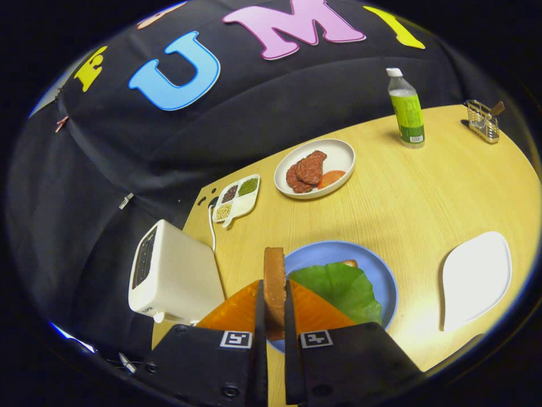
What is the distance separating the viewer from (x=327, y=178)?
1.242 feet

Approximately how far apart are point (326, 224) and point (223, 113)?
51.0cm

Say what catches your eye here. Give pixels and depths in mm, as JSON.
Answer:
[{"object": "toaster", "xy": [173, 277], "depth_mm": 234}, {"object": "blue plate", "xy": [388, 282], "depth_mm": 177}, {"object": "worktop", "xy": [419, 192], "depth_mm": 247}]

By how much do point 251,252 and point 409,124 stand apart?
0.451m

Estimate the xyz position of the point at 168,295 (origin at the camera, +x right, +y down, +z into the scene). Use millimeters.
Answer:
(-151, 150, 207)

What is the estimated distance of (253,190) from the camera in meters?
0.500

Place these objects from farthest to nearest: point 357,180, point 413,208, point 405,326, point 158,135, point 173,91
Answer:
point 158,135, point 173,91, point 357,180, point 413,208, point 405,326

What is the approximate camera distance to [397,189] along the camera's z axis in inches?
10.92

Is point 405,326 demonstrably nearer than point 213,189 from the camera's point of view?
Yes

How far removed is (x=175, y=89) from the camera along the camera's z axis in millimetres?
440

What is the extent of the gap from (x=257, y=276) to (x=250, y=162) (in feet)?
1.674

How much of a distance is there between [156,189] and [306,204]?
2.653 ft

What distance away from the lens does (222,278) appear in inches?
13.88

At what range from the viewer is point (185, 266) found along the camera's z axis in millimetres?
278

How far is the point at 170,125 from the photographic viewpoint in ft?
1.846

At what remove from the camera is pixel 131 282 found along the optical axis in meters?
0.247

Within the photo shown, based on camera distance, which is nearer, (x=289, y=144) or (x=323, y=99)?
(x=323, y=99)

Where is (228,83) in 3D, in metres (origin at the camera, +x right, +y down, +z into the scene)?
(-0.134, -0.423, 0.442)
